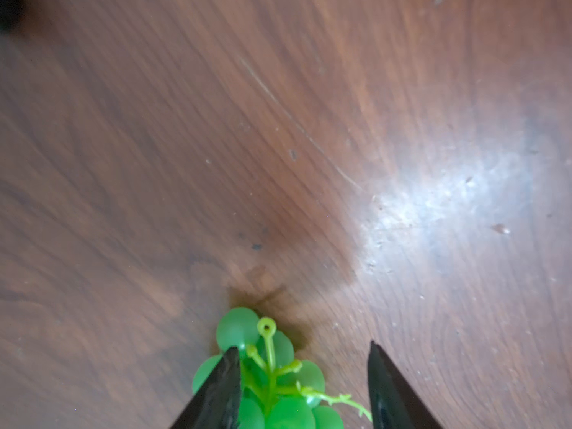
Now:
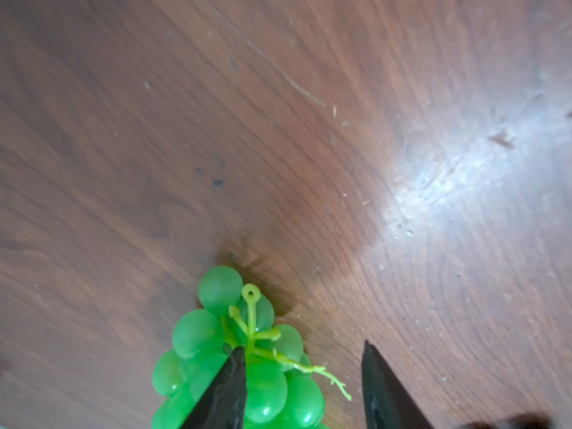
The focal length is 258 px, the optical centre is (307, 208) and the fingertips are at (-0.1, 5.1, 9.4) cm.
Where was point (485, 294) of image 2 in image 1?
[477, 348]
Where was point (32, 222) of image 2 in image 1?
[40, 273]
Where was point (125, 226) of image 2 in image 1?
[149, 281]
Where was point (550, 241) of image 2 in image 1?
[529, 306]
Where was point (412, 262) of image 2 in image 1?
[420, 321]
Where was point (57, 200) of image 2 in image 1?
[78, 253]
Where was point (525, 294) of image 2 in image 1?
[508, 348]
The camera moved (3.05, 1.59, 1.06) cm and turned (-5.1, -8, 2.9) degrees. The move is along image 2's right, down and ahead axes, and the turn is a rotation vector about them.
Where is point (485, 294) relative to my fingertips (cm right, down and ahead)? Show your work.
Match in image 1: (477, 348)
Lens distortion: small
Corrected for the turn = (477, 348) rotated by (5.1, 8, -2.9) degrees = (532, 323)
Shift in x = 532 − 485 = 47 px
Pixels from centre = 532 − 307 = 225 px
Depth = (focal length × move right − pixels from centre × move ahead) / shift = (258 × 3.05 − 225 × 1.06) / 47 = (786.9 − 238.5) / 47 = 548.4 / 47 = 11.7 cm
Right of the camera ≈ 8.1 cm
Down from the camera ≈ 3.6 cm
From the fingertips = (right, down, depth) − fingertips = (8.1, 3.6, 11.7) − (-0.1, 5.1, 9.4) = (8.2, -1.5, 2.3) cm
Between the fingers? no
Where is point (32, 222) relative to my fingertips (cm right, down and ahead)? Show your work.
Match in image 1: (40, 273)
Lens distortion: small
Corrected for the turn = (40, 273) rotated by (5.1, 8, -2.9) degrees = (112, 254)
Shift in x = 112 − 32 = 80 px
Pixels from centre = 112 − 307 = -195 px
Depth = (focal length × move right − pixels from centre × move ahead) / shift = (258 × 3.05 − (-195) × 1.06) / 80 = (786.9 − (-206.7)) / 80 = 993.6 / 80 = 12.4 cm
Right of the camera = (x − centre x) × depth / focal length = (32 − 307) × 12.4 / 258 = -13.2 cm
Down from the camera = (y − centre y) × depth / focal length = (222 − 208) × 12.4 / 258 = 0.7 cm
From the fingertips = (right, down, depth) − fingertips = (-13.2, 0.7, 12.4) − (-0.1, 5.1, 9.4) = (-13.1, -4.4, 3.0) cm
Between the fingers? no
